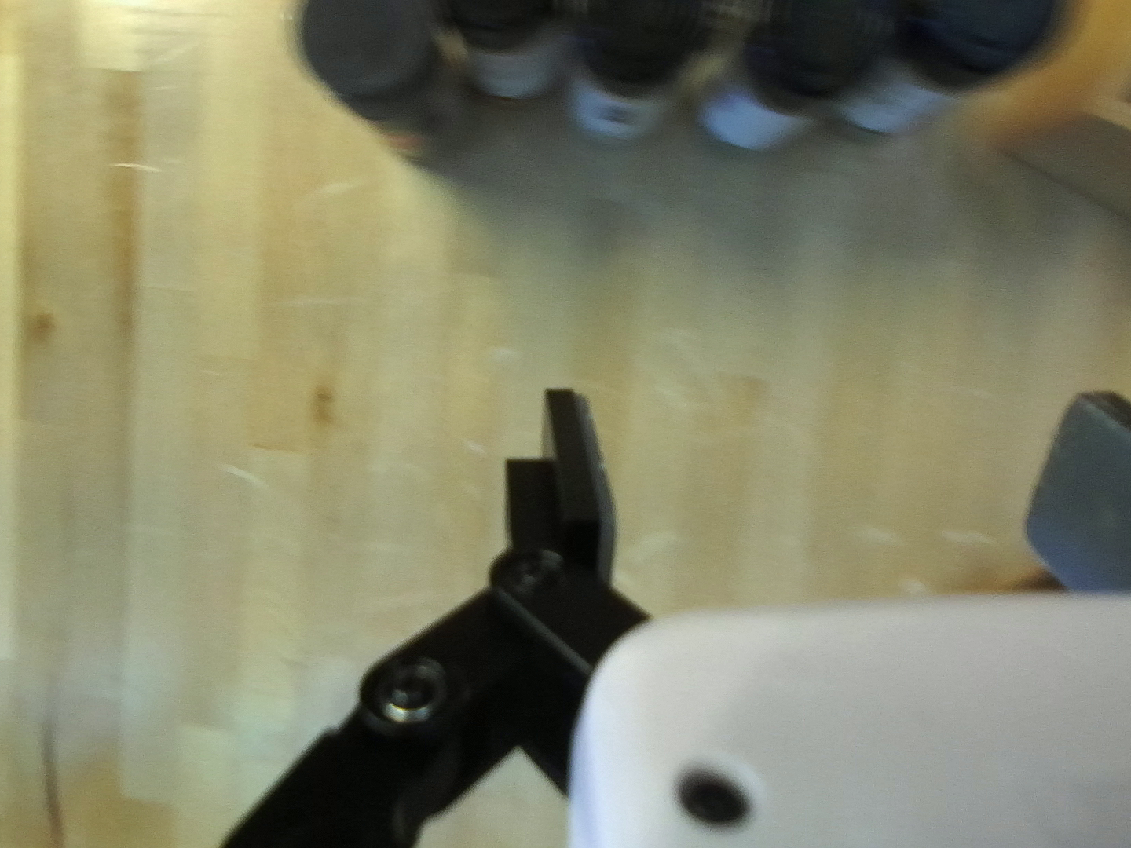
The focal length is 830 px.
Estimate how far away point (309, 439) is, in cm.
37.6
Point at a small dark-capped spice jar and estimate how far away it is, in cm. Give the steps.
Location: (371, 54)
Edges: (332, 92), (438, 48)
Apparent size = sqrt((438 - 332)^2 + (92 - 48)^2) = 115 px
Actual size: about 3.4 cm
Depth = focal length * actual size / apparent size = 830 * 3.4 / 115 = 24.5 cm
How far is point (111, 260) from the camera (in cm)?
37.2
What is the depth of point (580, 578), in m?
0.104
